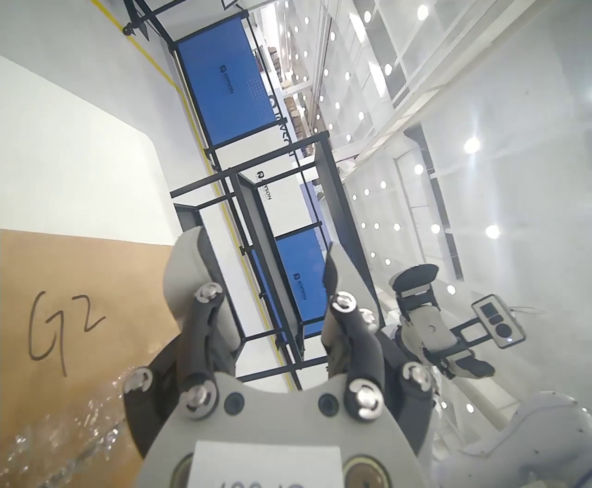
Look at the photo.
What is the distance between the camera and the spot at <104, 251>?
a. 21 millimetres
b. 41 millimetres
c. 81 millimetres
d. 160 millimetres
d
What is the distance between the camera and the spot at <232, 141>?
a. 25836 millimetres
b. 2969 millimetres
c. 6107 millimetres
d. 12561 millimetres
b
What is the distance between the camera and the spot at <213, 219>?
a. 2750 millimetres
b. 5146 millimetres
a
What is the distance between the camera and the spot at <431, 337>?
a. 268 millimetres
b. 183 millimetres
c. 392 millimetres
a
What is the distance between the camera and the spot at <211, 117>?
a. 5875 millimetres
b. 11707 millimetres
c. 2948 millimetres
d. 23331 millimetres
c
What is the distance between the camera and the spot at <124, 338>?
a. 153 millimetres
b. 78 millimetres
a
